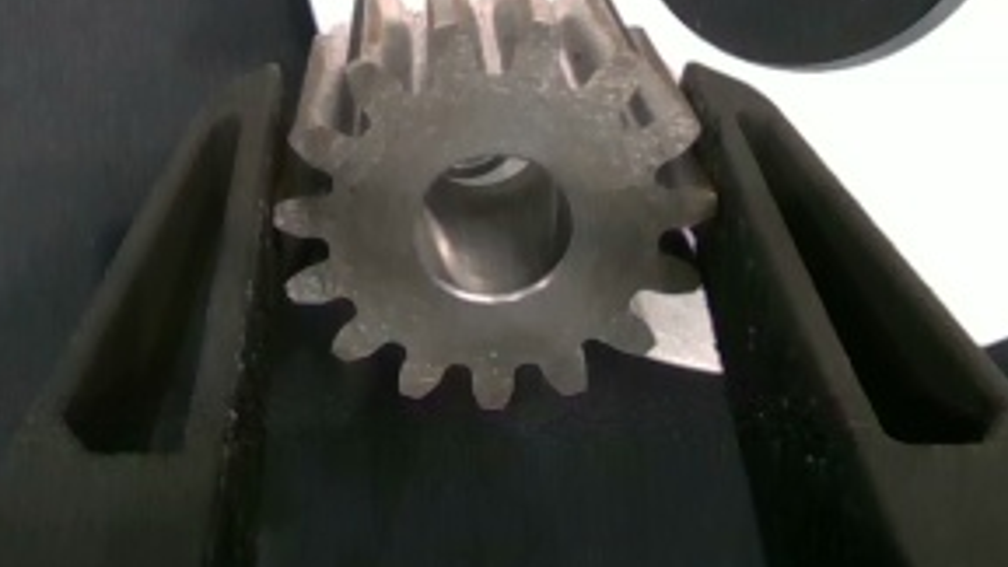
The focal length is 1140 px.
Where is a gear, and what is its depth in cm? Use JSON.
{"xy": [491, 113], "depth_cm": 10.3}
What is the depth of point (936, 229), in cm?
15.3
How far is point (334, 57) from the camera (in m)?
0.116
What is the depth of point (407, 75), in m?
0.105
